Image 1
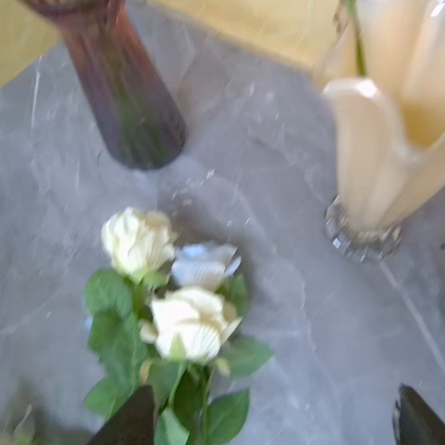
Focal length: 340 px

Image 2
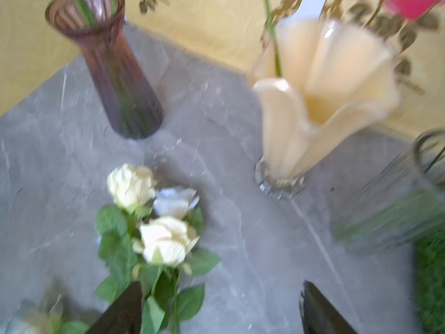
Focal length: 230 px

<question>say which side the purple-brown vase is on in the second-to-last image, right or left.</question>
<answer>left</answer>
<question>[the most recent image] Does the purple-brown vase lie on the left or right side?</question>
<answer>left</answer>
